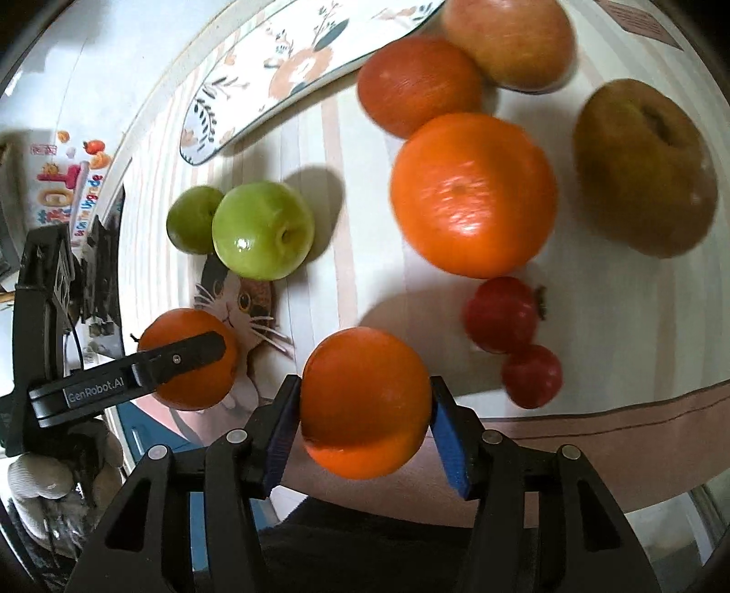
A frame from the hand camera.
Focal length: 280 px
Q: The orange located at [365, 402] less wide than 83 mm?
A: yes
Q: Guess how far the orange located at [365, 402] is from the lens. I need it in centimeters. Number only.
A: 8.7
